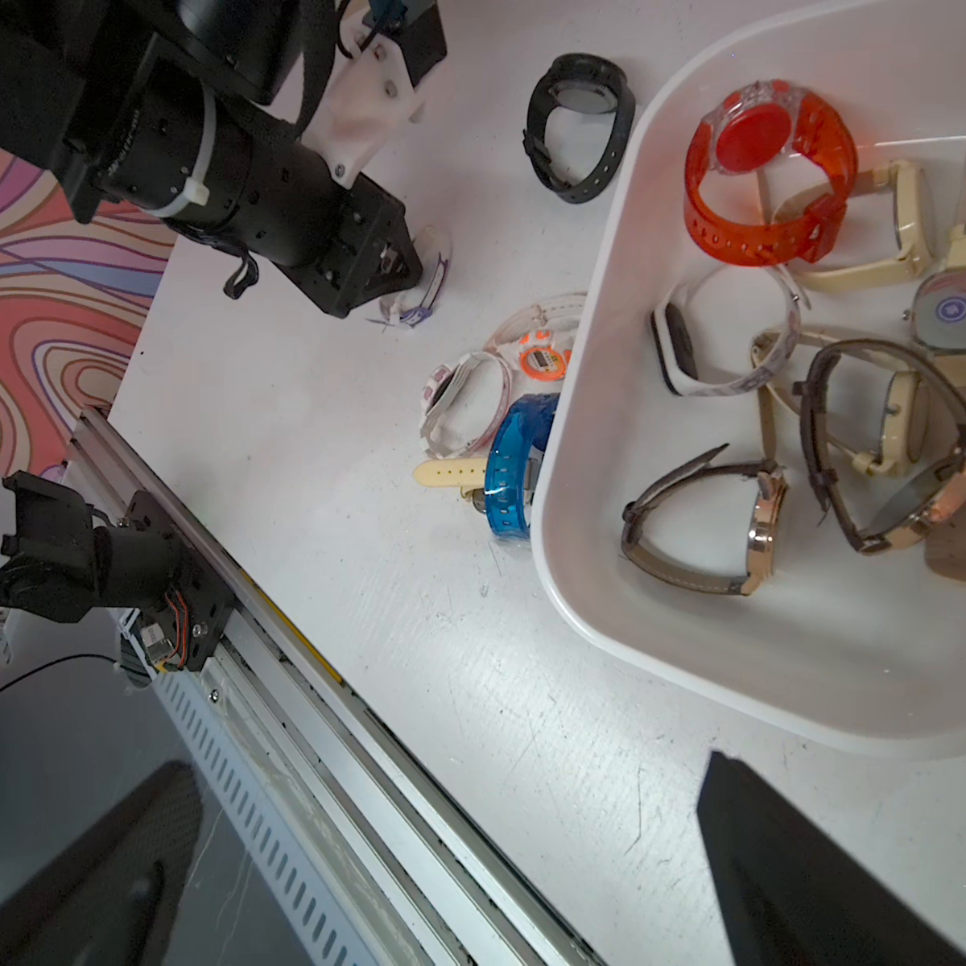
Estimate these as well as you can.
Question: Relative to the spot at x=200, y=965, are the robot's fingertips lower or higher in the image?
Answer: Higher

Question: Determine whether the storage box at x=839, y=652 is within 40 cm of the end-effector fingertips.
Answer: Yep

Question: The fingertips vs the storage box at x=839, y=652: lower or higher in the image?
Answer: Lower

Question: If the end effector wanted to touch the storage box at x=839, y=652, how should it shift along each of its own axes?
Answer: Right: 15.3 cm, down: 6.8 cm, forward: 10.6 cm

